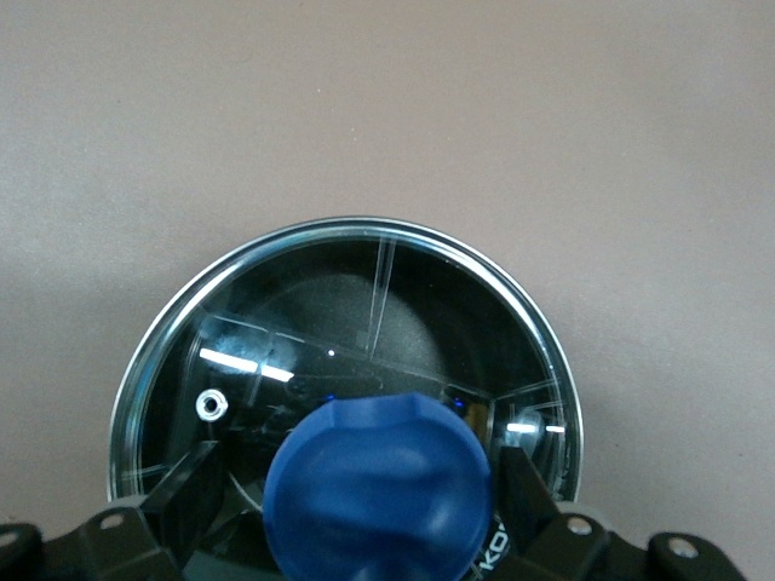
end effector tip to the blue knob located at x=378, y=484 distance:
39 mm.
